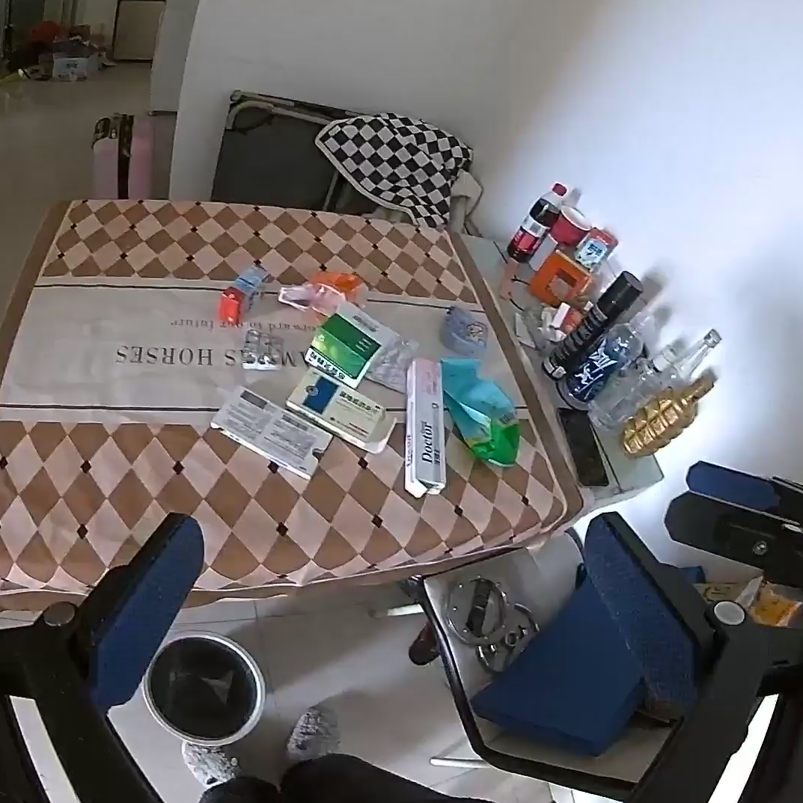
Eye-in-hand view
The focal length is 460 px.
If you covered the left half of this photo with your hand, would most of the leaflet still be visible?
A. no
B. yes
A. no

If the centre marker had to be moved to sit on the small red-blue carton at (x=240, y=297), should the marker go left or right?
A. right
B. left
B. left

